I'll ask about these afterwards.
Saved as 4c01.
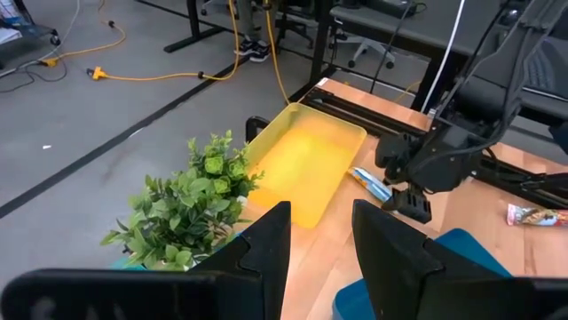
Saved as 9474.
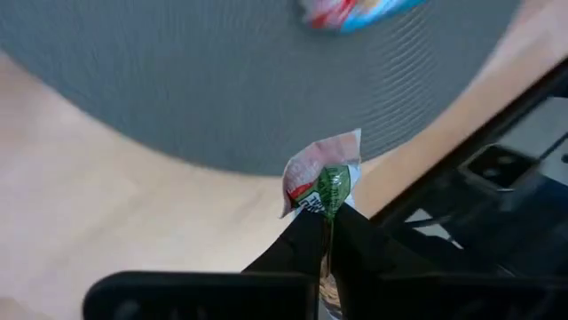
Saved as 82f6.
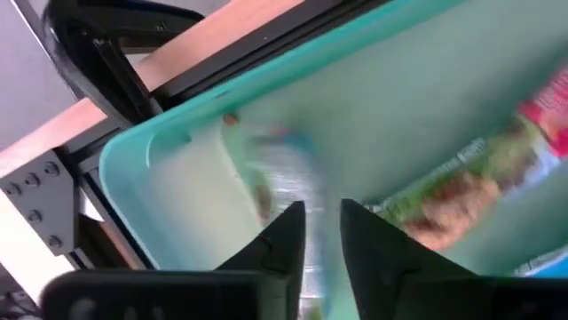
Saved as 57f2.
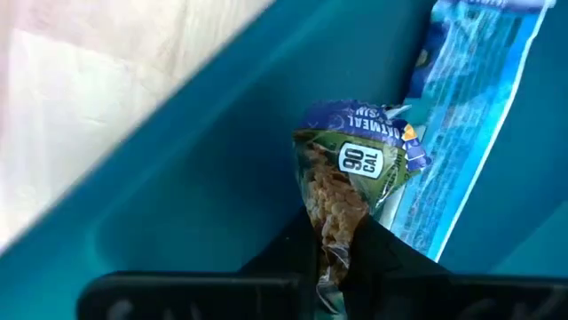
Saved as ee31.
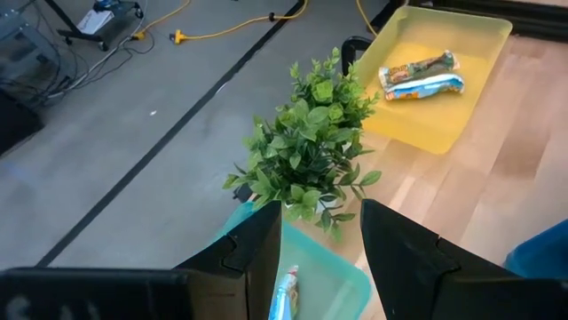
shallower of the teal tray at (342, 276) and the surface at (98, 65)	The teal tray at (342, 276).
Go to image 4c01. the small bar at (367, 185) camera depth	23.3 in.
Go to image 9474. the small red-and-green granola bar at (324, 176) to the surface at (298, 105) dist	4.2 in.
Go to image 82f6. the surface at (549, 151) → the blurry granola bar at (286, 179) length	4.3 in.
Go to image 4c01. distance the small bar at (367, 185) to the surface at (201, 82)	82.4 in.
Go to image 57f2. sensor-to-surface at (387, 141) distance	3.3 in.
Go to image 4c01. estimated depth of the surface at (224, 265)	2.3 in.
